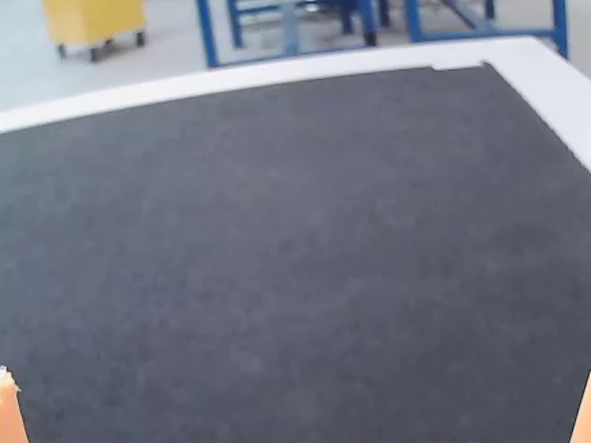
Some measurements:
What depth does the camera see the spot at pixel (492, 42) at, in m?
1.043 meters, roughly.

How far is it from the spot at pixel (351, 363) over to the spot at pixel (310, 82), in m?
approx 0.586 meters

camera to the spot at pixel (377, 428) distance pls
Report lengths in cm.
Estimated at 37.1 centimeters.

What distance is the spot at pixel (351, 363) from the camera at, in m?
Roughly 0.424 meters.

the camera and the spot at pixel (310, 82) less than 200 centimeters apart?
Yes

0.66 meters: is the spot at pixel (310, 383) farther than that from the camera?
No

